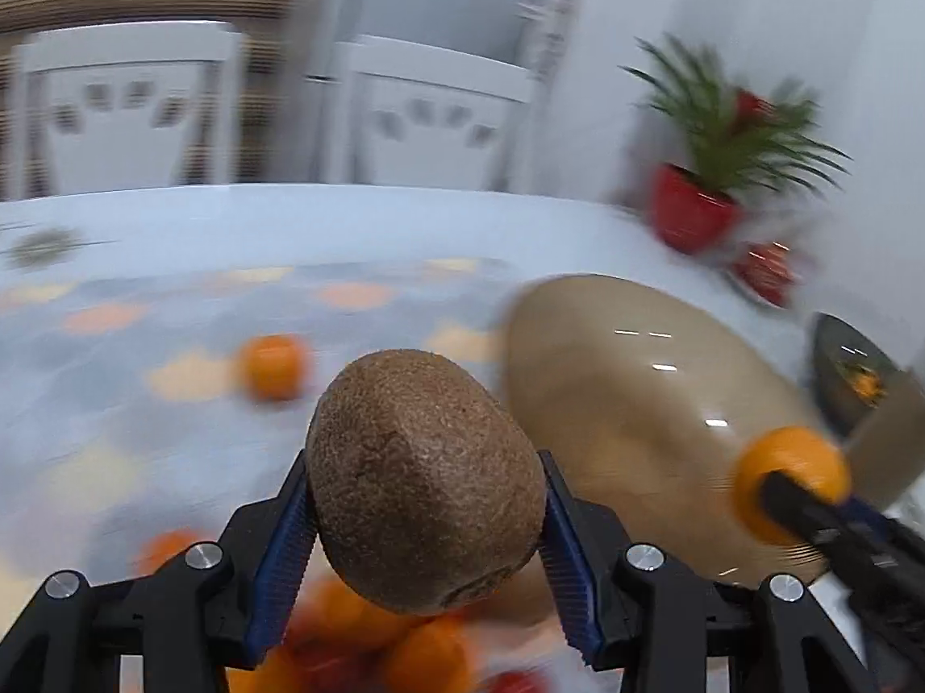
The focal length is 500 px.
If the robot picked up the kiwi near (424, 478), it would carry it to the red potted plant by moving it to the right in the frame.
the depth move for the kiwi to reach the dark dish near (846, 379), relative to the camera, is farther
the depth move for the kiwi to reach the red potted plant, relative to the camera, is farther
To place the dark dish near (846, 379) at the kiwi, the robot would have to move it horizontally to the left in the image.
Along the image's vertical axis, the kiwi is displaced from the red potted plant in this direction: down.
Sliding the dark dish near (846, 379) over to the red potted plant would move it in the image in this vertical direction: up.
